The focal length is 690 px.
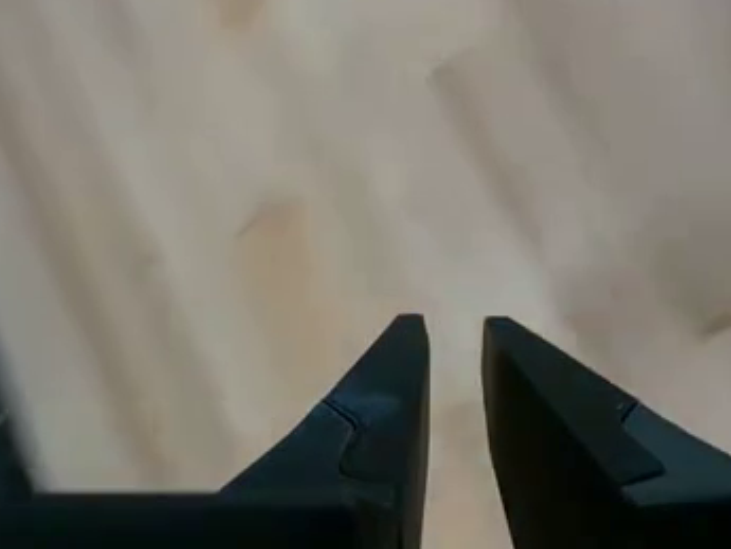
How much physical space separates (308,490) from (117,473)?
0.372m

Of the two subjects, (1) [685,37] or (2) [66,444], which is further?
(2) [66,444]

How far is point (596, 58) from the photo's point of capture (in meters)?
0.272

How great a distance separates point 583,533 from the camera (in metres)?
0.065

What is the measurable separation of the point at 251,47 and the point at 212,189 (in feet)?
0.245

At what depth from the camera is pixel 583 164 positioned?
0.277 m

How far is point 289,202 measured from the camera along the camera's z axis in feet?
1.111

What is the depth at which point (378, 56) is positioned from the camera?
0.314m

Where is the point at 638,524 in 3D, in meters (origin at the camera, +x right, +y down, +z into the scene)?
(0.021, 0.019, 0.053)

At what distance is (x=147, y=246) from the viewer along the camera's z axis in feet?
1.241

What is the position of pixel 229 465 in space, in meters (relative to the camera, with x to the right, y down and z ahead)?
(-0.069, 0.097, 0.361)

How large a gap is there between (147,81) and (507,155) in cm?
20.5

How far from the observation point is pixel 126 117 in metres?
0.381

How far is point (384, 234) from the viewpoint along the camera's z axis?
12.49 inches

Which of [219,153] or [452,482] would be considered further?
[219,153]

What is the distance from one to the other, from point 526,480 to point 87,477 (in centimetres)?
37.8

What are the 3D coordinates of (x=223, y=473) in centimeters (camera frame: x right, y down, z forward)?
(-7.2, 10.2, 36.3)

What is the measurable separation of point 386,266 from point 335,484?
0.849 feet

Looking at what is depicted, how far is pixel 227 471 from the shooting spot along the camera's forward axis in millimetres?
362

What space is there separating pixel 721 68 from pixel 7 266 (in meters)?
0.400

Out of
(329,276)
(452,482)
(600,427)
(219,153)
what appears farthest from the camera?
(219,153)

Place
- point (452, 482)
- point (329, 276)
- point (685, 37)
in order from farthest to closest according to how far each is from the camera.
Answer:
point (329, 276), point (452, 482), point (685, 37)

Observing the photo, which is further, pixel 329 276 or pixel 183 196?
pixel 183 196
